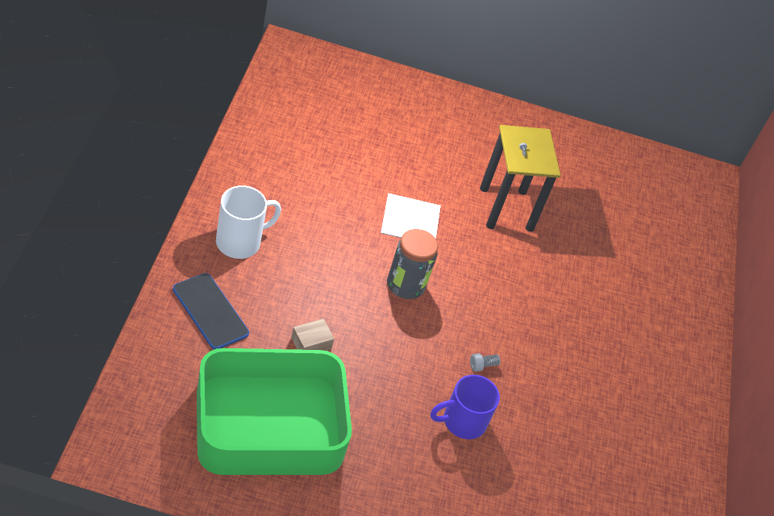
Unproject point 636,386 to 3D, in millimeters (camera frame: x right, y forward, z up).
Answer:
(447, 2189, -231)

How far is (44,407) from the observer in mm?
2953

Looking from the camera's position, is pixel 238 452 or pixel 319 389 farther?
pixel 319 389

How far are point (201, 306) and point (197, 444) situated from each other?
0.908 ft

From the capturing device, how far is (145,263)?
3292 mm

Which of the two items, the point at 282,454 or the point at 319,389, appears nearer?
the point at 282,454

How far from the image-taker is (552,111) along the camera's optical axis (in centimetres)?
262.7

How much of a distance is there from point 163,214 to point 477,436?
162.8 centimetres

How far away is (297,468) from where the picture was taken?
1927 millimetres

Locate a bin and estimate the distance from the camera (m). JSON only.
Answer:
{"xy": [272, 412], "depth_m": 2.003}

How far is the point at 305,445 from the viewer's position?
197.5cm

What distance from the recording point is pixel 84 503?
1.194 meters

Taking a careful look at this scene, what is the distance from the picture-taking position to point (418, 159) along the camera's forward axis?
2.453 metres

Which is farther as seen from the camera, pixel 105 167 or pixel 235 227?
pixel 105 167

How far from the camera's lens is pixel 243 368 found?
2.018 meters

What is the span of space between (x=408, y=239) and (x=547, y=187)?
315 mm

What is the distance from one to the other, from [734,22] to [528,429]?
914 millimetres

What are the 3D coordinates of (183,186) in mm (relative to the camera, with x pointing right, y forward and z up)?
(-583, 3494, 204)

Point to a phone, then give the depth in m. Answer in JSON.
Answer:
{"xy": [210, 310], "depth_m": 2.104}
